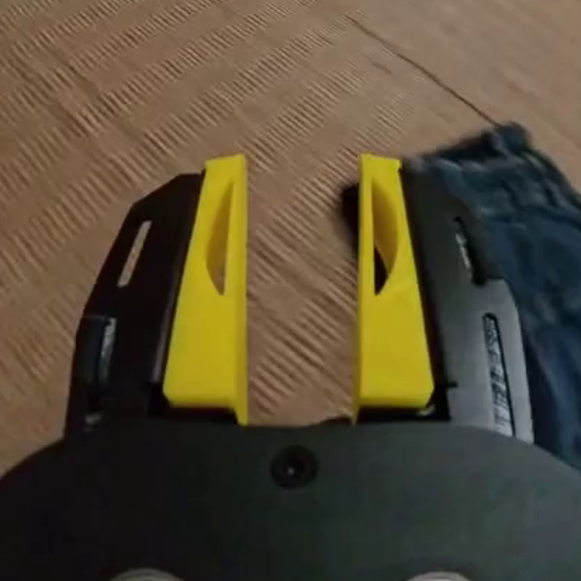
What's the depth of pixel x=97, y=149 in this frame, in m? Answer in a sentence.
In camera coordinates, pixel x=97, y=149 has a depth of 0.275m.

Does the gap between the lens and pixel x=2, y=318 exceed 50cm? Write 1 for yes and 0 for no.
0

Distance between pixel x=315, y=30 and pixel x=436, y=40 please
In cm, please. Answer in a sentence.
The direct distance between pixel x=315, y=30 and pixel x=436, y=40 works out to 17.0cm.

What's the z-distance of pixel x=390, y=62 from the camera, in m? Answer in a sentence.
The depth of pixel x=390, y=62 is 0.373m.

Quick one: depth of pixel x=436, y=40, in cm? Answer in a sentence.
From where the picture was taken, pixel x=436, y=40 is about 40.6cm away.

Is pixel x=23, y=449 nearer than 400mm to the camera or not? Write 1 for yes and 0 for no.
1

